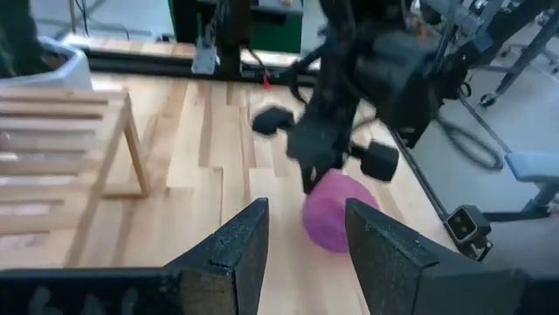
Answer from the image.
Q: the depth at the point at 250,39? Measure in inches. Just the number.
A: 24.0
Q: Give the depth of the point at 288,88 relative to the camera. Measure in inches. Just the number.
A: 27.4
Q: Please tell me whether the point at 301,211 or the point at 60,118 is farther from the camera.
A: point at 301,211
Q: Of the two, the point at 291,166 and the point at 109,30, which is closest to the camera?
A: point at 291,166
